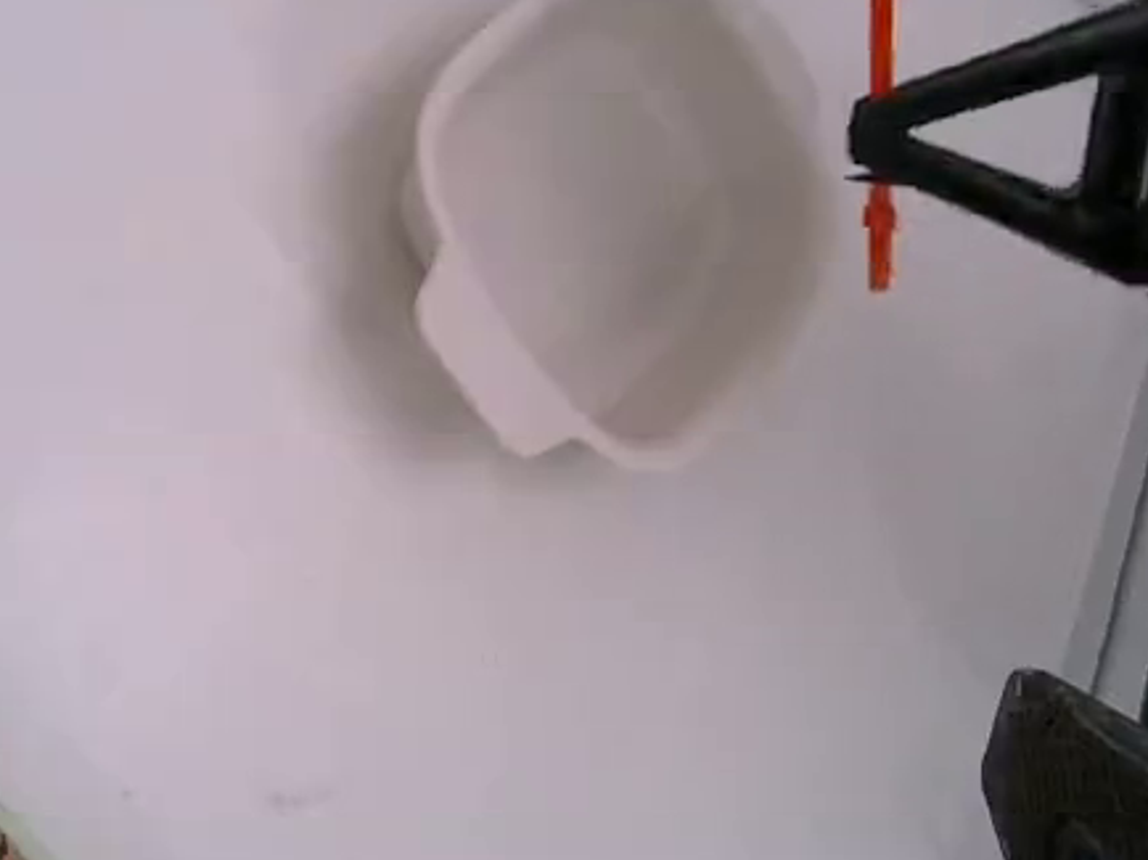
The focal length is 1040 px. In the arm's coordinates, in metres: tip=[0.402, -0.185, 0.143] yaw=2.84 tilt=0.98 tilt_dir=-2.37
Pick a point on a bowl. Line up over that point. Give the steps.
Bowl: pixel (609, 218)
Going straight down, the gripper lands at: (41, 739)
Offset right in the image ≈ 0.175 m
Offset up in the image ≈ 0.180 m
Image right, in the arm's axes = (cos(yaw), sin(yaw)) = (cos(2.84), sin(2.84)) = (-0.955, 0.297)
Image up, in the arm's axes = (-sin(yaw), cos(yaw)) = (-0.297, -0.955)
Move = offset right × image right + offset up × image up = 0.175 × (-0.955, 0.297) + 0.180 × (-0.297, -0.955) = (-0.221, -0.120) m
New position = tip + move = (0.402, -0.185) + (-0.221, -0.120) = (0.181, -0.305) m
Length of the move = √((-0.221)² + (-0.120)²) = 0.251 m
Lined up before the move (within 0.02 m)? 0.251 ≥ 0.02, so no
